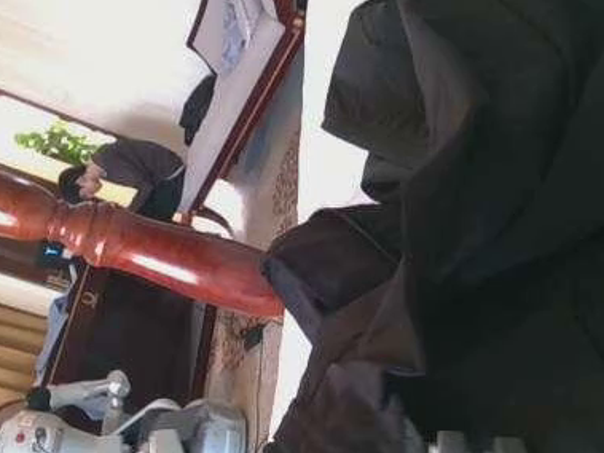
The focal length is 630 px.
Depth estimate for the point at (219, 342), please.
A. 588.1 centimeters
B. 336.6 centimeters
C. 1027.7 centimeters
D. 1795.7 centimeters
B

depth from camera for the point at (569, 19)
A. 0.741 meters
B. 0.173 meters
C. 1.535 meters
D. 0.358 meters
B

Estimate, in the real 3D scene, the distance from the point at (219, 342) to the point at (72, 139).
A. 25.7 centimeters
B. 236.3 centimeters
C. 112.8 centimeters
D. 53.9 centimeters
B

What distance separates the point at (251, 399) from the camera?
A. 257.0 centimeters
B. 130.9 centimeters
A

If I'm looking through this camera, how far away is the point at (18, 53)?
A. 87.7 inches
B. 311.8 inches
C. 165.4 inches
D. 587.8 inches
C

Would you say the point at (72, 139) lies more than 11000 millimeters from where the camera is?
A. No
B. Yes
A

